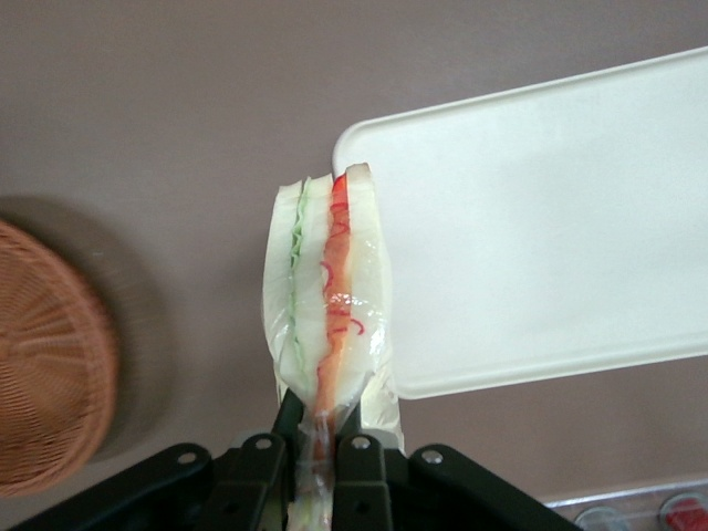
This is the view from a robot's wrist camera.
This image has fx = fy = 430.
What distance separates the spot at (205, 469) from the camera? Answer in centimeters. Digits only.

10.7

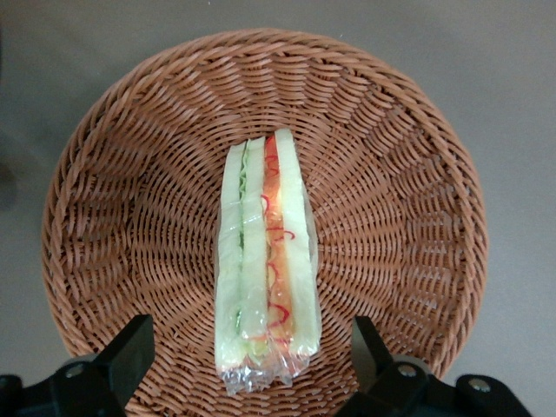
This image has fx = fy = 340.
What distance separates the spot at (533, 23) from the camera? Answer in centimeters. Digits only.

25.9

